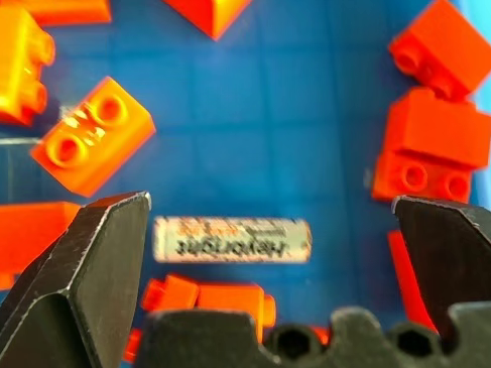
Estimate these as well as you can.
(1) How long would the batteries be if I held it up to a ruler? Measure in cm. Tell me briefly.
Solution: Along its longest axis, the batteries measures 4.8 centimeters.
(2) Ignore everything else; how wide is the batteries? Measure in cm. Tell me briefly.
Solution: The batteries has a width of 1.4 centimeters.
(3) Estimate the camera's range to the batteries. Measure in cm. Tell me briefly.
Solution: In this image, the depth of the batteries is roughly 12.0 centimeters.
